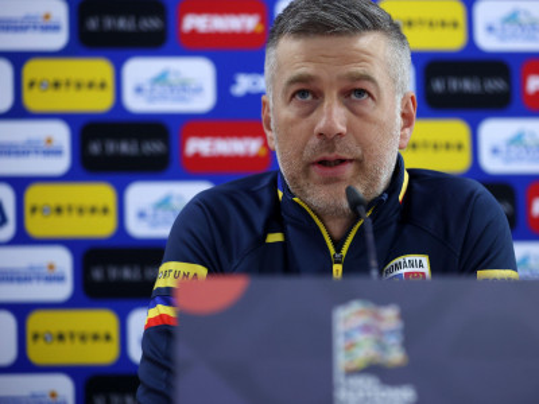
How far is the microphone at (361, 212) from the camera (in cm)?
431.2
